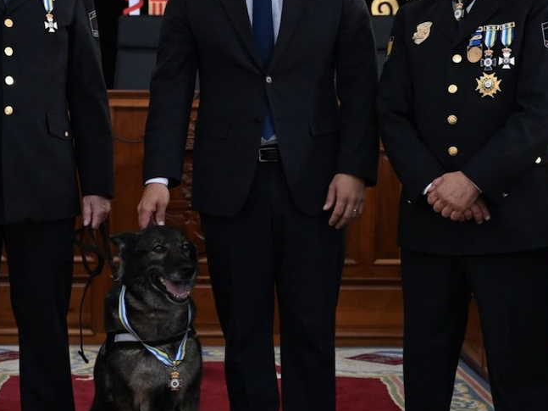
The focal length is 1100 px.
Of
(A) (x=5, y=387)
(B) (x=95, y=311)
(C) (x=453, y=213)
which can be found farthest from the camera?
(B) (x=95, y=311)

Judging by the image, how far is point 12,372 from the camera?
4.19 m

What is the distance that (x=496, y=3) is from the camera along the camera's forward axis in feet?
8.21

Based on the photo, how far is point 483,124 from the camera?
8.18ft

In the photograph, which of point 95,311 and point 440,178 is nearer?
point 440,178

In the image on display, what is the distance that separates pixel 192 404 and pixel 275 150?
0.66 metres

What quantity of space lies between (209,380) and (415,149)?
1871 millimetres

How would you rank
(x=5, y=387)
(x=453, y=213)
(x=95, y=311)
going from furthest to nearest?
(x=95, y=311) > (x=5, y=387) > (x=453, y=213)

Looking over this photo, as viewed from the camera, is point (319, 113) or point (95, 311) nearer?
point (319, 113)

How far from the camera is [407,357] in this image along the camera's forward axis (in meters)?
2.65

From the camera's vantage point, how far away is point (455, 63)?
2.52 m

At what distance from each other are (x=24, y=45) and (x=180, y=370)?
2.82ft

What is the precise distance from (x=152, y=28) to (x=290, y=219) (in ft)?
10.8

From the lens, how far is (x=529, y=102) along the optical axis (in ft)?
7.96

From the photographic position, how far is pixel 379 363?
14.8 feet

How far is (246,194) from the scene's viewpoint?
251 cm

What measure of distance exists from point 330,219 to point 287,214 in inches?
3.9

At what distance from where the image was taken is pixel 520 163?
7.84 ft

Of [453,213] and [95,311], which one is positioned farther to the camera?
[95,311]

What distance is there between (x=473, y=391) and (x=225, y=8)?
205cm

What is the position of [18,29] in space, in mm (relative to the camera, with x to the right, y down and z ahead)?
(-603, -415, 2529)

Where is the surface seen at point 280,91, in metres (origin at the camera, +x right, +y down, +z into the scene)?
(0.02, -0.26, 2.51)

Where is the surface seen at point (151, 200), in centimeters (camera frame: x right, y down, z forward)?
(-29, -1, 255)
